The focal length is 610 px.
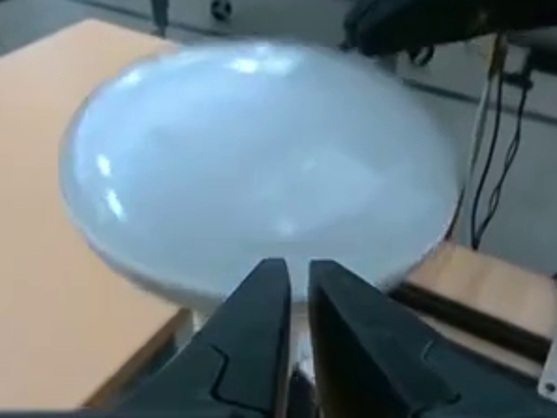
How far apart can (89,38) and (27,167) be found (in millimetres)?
457

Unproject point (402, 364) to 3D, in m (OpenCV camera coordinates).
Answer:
(0.013, 0.017, 0.068)

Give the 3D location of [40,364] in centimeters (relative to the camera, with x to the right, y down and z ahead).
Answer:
(-23.9, 15.6, 60.2)

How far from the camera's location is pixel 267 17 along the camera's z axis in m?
2.938

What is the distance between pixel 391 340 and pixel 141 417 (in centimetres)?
4.5

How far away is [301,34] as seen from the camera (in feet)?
9.098

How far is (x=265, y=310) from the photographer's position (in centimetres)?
8.3

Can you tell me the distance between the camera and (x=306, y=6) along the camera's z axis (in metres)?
3.034

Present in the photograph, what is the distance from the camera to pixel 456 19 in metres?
0.160

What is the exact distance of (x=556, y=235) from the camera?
1741 mm

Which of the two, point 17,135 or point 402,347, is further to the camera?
point 17,135

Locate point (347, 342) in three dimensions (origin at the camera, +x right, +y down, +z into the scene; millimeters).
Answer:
(9, 17, 79)

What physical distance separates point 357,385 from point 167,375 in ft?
0.080

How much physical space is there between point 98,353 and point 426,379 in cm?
60.1

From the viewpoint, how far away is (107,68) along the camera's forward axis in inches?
43.41

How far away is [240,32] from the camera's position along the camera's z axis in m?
2.816

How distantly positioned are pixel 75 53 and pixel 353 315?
1.189m

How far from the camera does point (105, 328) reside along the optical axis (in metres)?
0.640

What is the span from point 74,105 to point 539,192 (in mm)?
1452
